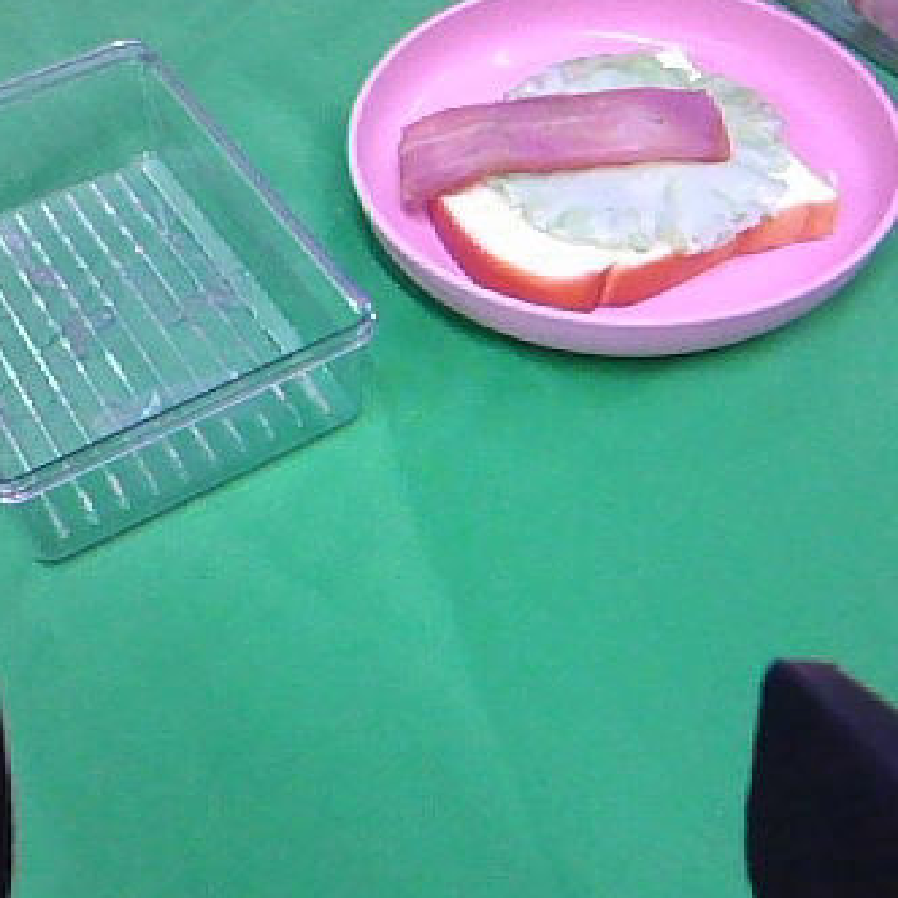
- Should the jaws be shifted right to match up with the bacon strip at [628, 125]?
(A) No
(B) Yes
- B
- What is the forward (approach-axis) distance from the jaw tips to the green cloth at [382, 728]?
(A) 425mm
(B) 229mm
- B
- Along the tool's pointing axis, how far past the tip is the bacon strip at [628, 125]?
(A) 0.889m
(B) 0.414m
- B
